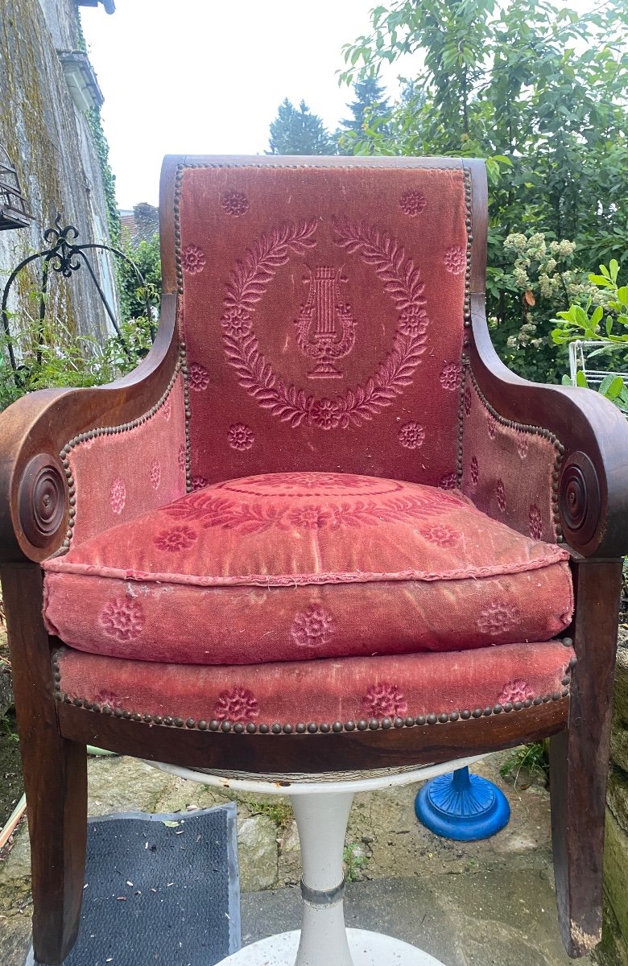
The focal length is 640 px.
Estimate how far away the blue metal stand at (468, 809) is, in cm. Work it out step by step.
Edge pixels: (414, 805), (509, 805)
Real size ≈ 19.0 cm
Size in pixels = 509 − 414 = 95 px
Depth = focal length × real size / size in pixels = 640 × 19.0 / 95 = 128.0 cm
